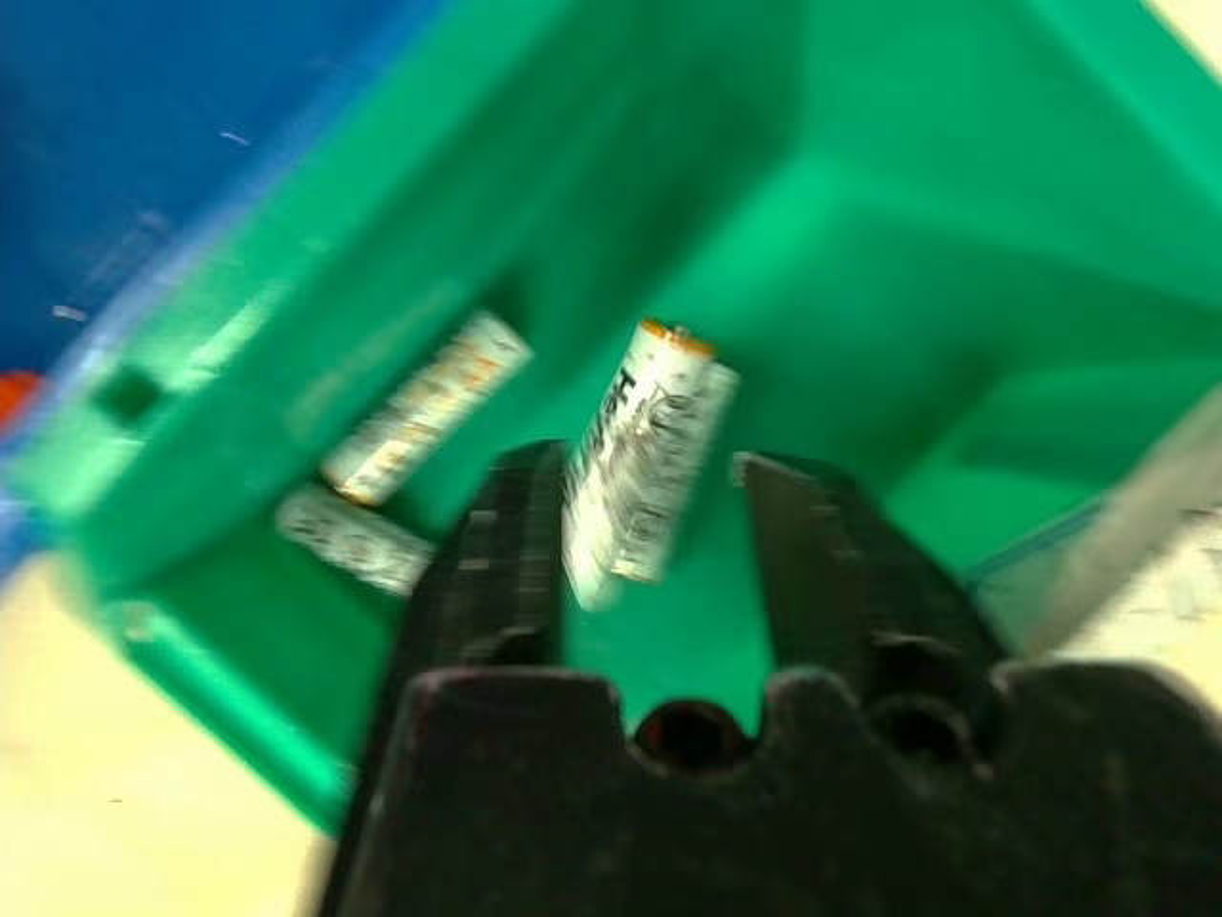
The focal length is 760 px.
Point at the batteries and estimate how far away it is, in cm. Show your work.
Pixel: (646, 449)
Edge pixels: (578, 446), (692, 491)
Apparent size = √((692 − 578)² + (491 − 446)²) = 123 px
Actual size ≈ 2.6 cm
Distance from the camera = focal length × actual size / apparent size = 760 × 2.6 / 123 = 16.1 cm
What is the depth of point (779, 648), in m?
0.089
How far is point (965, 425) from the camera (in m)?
0.163
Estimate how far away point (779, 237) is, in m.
0.161
